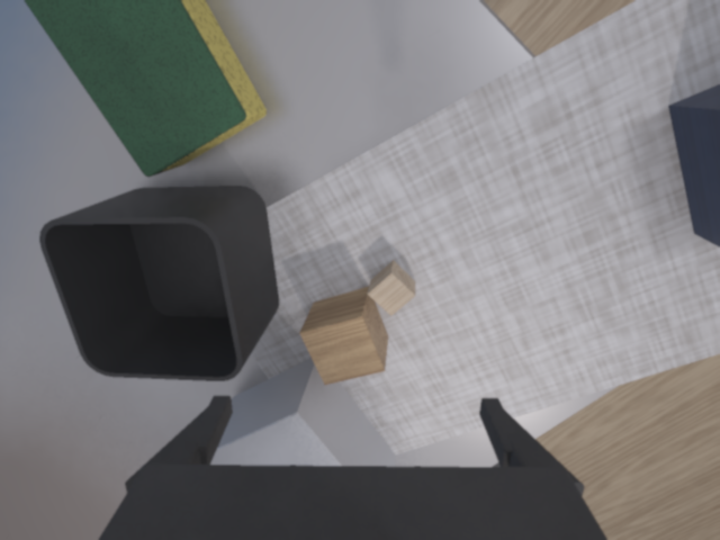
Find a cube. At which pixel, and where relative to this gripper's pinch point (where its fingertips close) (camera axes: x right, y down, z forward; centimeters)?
(345, 336), offset (-0.7, -1.1, 9.8)

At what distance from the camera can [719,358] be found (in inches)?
38.43

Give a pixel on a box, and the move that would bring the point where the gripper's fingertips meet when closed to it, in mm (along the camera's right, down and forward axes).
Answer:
(299, 425), offset (-37, 46, 104)

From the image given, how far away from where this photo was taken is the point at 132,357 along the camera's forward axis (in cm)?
27.3

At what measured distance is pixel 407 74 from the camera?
23.9 cm

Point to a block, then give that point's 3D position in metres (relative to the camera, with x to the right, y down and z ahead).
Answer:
[392,288], at (0.020, 0.012, 0.269)

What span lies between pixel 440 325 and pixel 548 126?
144 mm

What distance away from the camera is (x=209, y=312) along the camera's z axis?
31.6 centimetres

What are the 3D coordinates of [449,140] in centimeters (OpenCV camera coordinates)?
(5.3, -7.7, 25.0)

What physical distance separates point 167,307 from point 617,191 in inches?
12.38

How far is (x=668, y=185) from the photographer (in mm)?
245

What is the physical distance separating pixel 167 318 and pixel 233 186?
0.388 ft

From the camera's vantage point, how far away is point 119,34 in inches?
8.31

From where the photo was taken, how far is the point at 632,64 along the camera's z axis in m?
0.22

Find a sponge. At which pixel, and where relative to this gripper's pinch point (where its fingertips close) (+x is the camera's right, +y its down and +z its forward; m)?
[154, 74], offset (-0.104, -0.153, 0.051)

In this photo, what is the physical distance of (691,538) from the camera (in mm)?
1208

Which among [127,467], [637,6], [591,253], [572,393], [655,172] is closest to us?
[637,6]

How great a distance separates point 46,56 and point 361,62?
0.19 metres

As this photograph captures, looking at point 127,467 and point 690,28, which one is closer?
point 690,28

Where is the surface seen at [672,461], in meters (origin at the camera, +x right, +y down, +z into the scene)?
(0.819, 0.503, 1.109)

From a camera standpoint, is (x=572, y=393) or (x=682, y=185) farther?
(x=572, y=393)

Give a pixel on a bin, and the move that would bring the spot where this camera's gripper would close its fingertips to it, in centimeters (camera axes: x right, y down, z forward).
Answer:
(165, 280), offset (-14.0, -4.5, 14.4)
